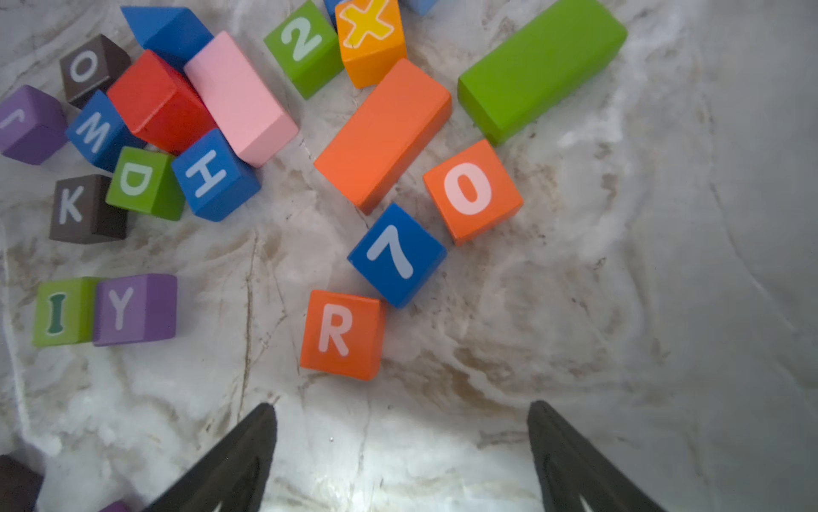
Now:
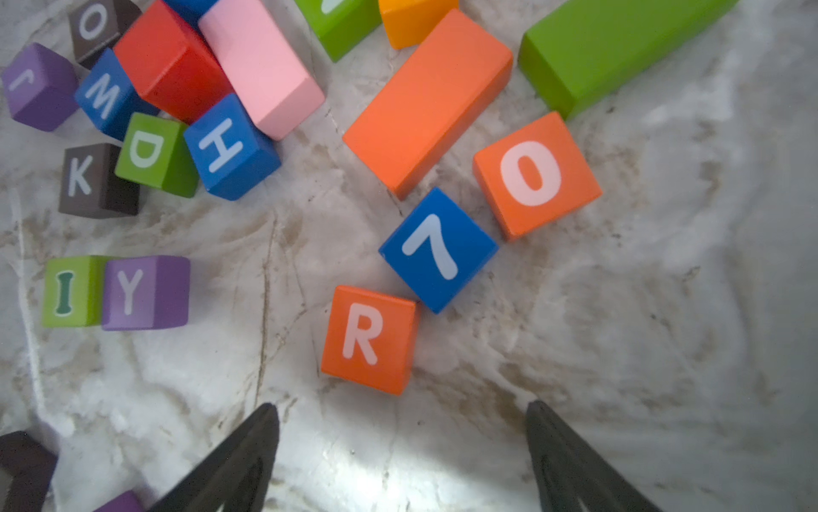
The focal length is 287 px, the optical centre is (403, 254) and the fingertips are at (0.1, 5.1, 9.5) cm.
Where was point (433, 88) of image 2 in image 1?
[388, 121]
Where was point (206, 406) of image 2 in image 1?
[194, 412]
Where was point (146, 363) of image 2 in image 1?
[135, 376]
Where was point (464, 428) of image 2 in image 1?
[427, 407]
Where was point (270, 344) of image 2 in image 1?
[254, 349]
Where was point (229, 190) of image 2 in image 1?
[213, 212]
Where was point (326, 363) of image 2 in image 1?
[304, 358]
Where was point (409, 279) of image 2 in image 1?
[374, 280]
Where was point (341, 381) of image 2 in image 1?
[319, 375]
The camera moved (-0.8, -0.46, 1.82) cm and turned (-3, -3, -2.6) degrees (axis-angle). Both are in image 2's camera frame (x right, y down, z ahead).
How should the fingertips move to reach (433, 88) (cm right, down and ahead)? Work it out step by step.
In image 1: (388, 121)
Lens distortion: small
With the camera's turn undone = (388, 121) rotated by (3, 3, 2.6) degrees = (409, 102)
Disparity in x = 409 − 433 = -24 px
Pixels from centre = 409 − 403 = 6 px
Depth = (focal length × move right − pixels from centre × move ahead) / disparity = (287 × (-0.8) − 6 × 1.82) / (-24) = (-229.6 − 10.92) / (-24) = -240.52 / (-24) = 10.0 cm
Right of the camera ≈ 1.0 cm
Down from the camera ≈ -5.4 cm
Offset = (right, down, depth) − fingertips = (1.0, -5.4, 10.0) − (0.1, 5.1, 9.5) = (0.9, -10.5, 0.5) cm
Between the fingers? no
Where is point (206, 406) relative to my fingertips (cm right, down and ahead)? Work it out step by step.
In image 1: (194, 412)
Lens distortion: small
With the camera's turn undone = (194, 412) rotated by (3, 3, 2.6) degrees = (215, 379)
Disparity in y = 379 − 406 = -27 px
Pixels from centre = 379 − 254 = 125 px
Depth = (focal length × move down − pixels from centre × move ahead) / disparity = (287 × (-0.46) − 125 × 1.82) / (-27) = (-132.02 − 227.5) / (-27) = -359.52 / (-27) = 13.3 cm
Right of the camera ≈ -9.1 cm
Down from the camera ≈ 6.6 cm
Offset = (right, down, depth) − fingertips = (-9.1, 6.6, 13.3) − (0.1, 5.1, 9.5) = (-9.2, 1.5, 3.8) cm
Between the fingers? no
